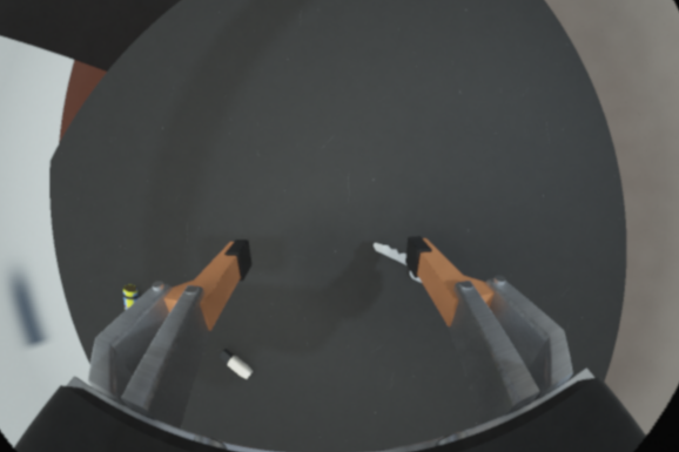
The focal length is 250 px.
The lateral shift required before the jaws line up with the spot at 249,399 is 0.083 meters left.
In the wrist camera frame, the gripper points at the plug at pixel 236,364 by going down.
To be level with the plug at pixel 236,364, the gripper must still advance 0.036 meters.
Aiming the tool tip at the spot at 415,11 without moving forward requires 0.072 meters right and 0.166 meters up.
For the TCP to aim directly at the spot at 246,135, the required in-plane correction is 0.067 meters left and 0.057 meters up.
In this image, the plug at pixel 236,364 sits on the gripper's left.
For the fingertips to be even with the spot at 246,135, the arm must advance 0.092 meters.
